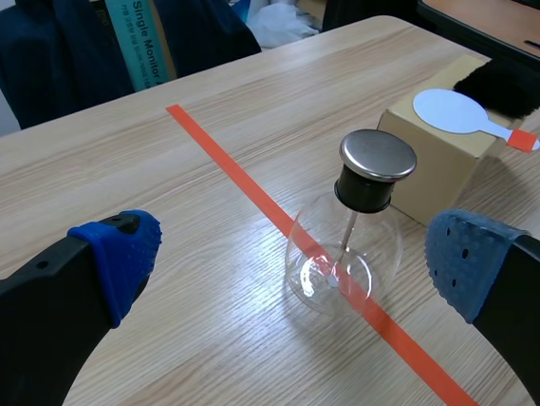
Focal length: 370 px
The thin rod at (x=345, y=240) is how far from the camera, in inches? Approximately 10.9 in.
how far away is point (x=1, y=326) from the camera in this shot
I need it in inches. Depth: 2.4 in.
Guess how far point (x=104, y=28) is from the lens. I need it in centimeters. About 53.7 cm from the camera.
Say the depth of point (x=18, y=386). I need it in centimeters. Estimated at 6.6 cm.
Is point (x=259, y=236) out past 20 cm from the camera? yes
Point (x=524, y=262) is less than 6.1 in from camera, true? yes
